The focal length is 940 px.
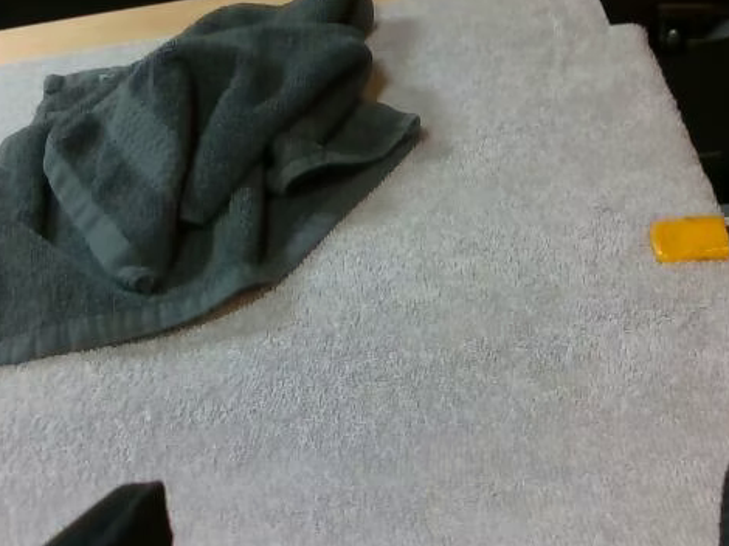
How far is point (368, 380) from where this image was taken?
16.56 inches

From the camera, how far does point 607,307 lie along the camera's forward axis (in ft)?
1.41

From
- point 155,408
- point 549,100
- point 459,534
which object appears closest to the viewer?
point 459,534

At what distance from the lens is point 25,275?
0.48m

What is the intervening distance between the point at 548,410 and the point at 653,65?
0.26m

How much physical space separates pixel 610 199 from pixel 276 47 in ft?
0.67

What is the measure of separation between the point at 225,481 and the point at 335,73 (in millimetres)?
250

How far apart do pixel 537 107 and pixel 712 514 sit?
0.905 ft

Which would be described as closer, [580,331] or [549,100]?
[580,331]

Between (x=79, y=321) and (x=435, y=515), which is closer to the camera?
(x=435, y=515)

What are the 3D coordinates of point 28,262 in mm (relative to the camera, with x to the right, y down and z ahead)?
(-170, -5, 487)

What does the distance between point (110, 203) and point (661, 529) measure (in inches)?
12.42

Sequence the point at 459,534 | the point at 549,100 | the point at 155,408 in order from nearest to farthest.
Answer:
1. the point at 459,534
2. the point at 155,408
3. the point at 549,100

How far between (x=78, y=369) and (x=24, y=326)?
0.125ft

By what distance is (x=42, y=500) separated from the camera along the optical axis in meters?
0.40

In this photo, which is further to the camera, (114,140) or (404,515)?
(114,140)

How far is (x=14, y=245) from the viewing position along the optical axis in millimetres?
492

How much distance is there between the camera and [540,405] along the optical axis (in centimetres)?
39.4

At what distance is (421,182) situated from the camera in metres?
0.52

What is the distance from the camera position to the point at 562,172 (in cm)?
50.2

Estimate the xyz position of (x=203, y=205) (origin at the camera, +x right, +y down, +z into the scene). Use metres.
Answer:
(-0.082, -0.035, 0.491)

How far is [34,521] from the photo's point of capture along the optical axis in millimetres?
396

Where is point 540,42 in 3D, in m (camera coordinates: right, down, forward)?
(0.109, -0.143, 0.595)
